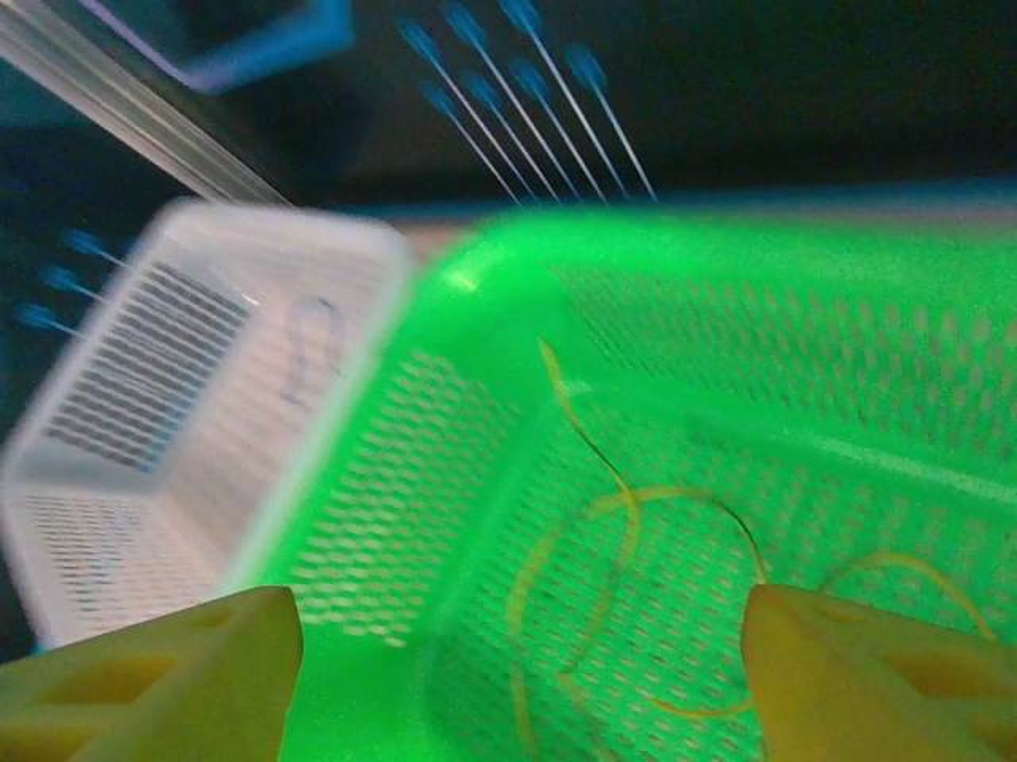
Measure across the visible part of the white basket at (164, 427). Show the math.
Physical size: about 27.7 cm
Opposite edges: (32, 622), (320, 213)
Size in the image = sqrt((320 - 32)^2 + (622 - 213)^2) = 500 px
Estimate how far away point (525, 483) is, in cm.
31.9
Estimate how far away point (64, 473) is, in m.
0.480
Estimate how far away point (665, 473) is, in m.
0.281
